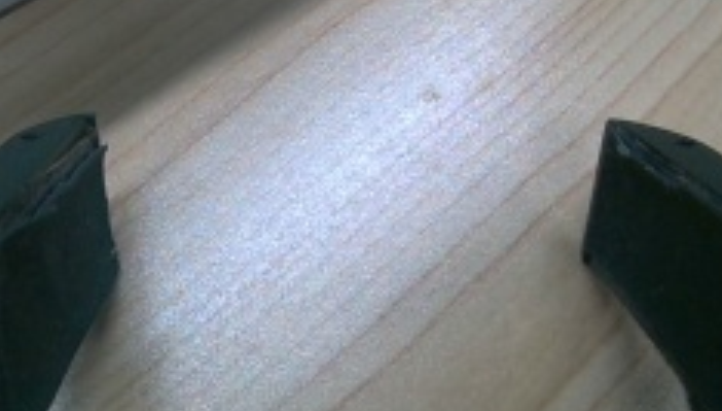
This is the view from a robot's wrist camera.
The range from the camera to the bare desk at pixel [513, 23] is 5.0 inches.
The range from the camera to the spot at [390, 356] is 4.0 inches.
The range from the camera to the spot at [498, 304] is 4.2 inches.
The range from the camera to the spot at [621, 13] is 5.1 inches.
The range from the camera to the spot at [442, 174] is 4.5 inches.
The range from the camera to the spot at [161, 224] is 4.1 inches.
